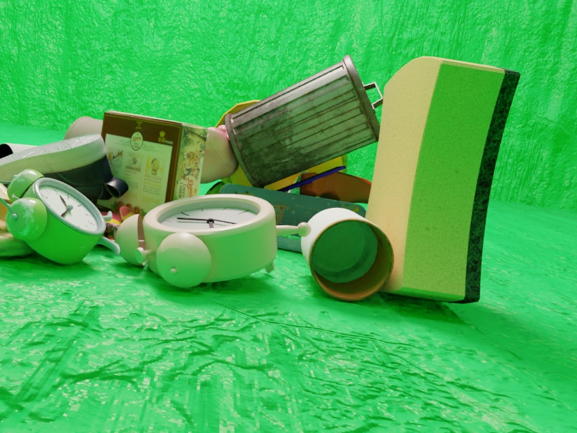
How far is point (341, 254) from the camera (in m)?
0.627
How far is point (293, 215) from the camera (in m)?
0.837
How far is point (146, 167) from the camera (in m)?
0.731
